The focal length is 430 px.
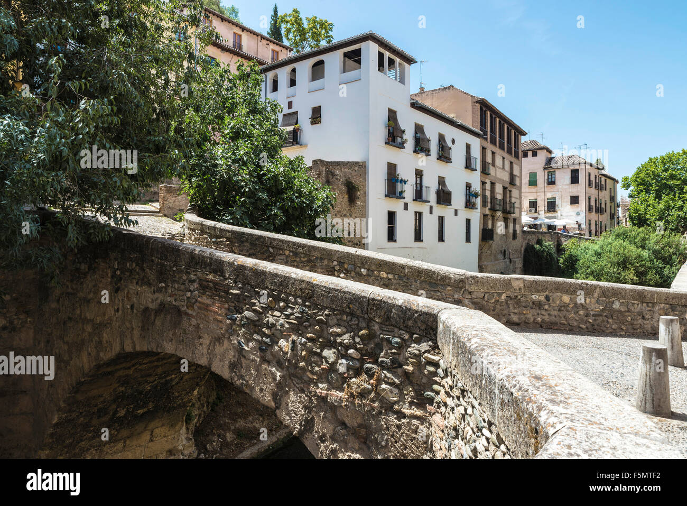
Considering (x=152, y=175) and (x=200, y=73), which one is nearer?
(x=152, y=175)

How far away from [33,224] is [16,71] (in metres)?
2.48

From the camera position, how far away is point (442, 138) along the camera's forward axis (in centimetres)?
2522

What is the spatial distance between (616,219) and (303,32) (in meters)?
50.7

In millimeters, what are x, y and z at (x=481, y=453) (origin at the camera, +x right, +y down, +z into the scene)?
(824, 1195, 2562)

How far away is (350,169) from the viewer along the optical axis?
63.3 ft

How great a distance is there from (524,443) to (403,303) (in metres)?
1.66

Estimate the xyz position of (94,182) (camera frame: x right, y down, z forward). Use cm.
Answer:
(-376, -107, 649)

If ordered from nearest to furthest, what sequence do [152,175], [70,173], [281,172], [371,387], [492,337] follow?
[492,337] → [371,387] → [70,173] → [152,175] → [281,172]

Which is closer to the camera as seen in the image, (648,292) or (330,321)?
(330,321)

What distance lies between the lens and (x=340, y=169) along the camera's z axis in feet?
62.3

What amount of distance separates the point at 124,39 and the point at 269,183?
579cm

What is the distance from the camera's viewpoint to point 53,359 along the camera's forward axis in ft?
25.9

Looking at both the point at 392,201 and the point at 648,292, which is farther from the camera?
the point at 392,201

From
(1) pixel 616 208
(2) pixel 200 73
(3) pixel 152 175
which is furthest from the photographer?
(1) pixel 616 208

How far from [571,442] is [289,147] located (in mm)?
22312

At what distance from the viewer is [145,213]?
1462 cm

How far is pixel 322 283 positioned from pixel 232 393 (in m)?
9.55

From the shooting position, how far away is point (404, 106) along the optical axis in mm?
21859

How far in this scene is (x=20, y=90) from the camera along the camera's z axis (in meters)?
6.04

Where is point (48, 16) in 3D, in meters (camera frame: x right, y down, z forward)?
(-4.22, -3.39, 6.15)

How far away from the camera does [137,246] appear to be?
6.55 m
